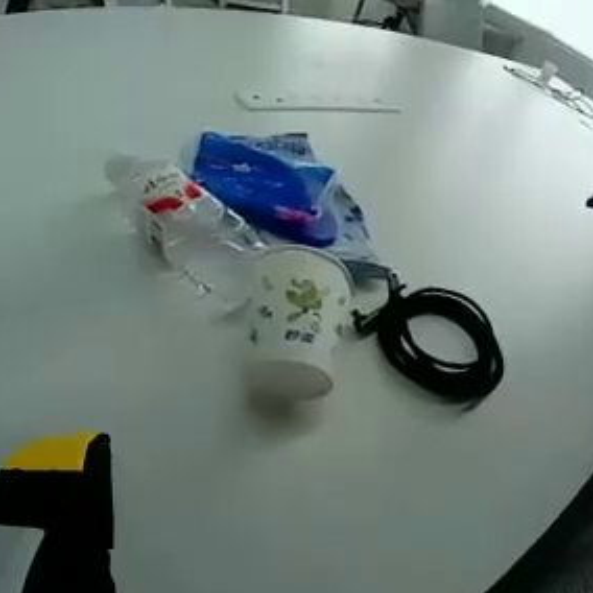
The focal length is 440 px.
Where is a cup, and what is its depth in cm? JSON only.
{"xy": [299, 285], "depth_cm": 26.4}
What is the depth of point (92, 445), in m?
0.09
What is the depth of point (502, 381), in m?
0.33
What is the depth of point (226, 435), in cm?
23.4
